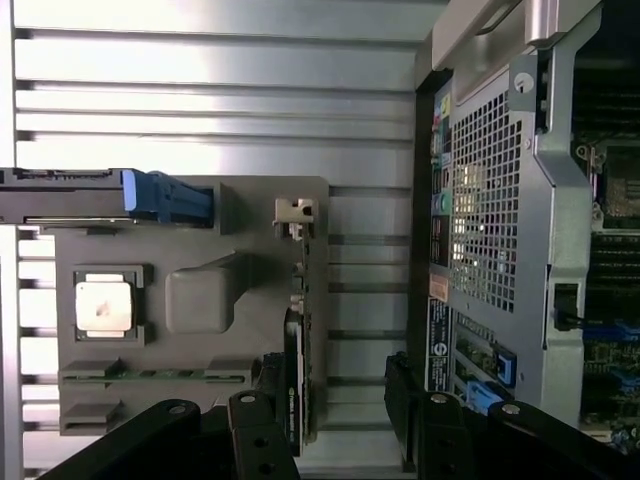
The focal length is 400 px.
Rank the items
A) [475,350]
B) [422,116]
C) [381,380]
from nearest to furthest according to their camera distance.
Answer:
[475,350] < [422,116] < [381,380]

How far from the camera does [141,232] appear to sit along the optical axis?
1.027 feet

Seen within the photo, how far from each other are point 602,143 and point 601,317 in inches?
5.47

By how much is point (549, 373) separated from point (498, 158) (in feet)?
0.354

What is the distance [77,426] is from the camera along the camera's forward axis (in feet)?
0.982

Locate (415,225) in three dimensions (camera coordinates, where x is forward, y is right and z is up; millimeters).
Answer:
(309, 75, 15)

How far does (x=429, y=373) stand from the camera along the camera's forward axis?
316 mm

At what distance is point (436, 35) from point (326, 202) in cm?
14.0

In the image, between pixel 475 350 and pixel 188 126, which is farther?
pixel 188 126

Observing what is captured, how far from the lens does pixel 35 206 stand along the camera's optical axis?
0.164m

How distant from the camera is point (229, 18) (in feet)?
1.028

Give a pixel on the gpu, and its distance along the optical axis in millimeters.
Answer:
[301, 340], 245 millimeters

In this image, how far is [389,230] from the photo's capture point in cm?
32.6

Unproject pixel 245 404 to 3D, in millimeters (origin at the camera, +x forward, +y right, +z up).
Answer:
(98, -18, -40)

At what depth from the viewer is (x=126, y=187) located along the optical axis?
157mm

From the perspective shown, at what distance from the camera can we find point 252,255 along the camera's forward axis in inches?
12.56

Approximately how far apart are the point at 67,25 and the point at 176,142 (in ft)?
0.415

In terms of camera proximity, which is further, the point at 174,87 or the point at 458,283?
the point at 174,87
